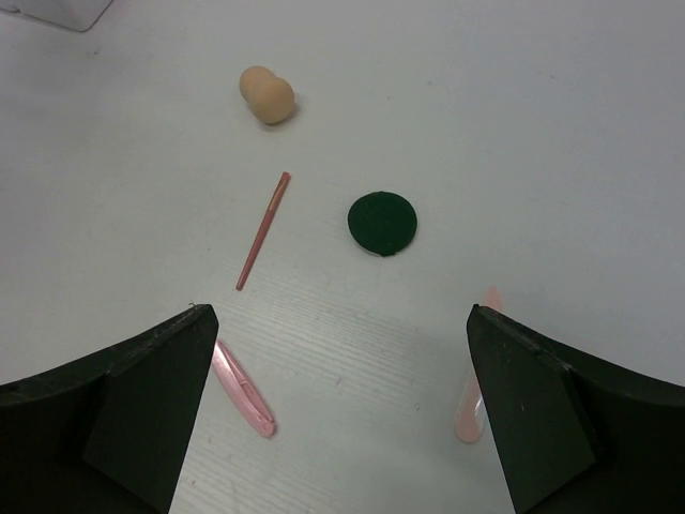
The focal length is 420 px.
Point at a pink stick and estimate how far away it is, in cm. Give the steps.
Position in the image: (244, 390)
Endpoints: (229, 398), (252, 383)
Size in pixels = sqrt((252 - 229)**2 + (398 - 383)**2) = 27 px
Real size ~ 1.8 cm
Depth = focal length * real size / size in pixels = 420 * 1.8 / 27 = 28.0 cm
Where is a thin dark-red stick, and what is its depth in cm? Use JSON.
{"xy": [263, 230], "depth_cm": 32.7}
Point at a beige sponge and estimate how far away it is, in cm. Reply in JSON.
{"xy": [268, 94], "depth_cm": 33.9}
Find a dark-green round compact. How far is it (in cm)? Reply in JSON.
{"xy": [382, 223], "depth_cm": 31.6}
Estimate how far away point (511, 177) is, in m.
0.328
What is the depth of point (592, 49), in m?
0.367
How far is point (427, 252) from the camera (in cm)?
31.2
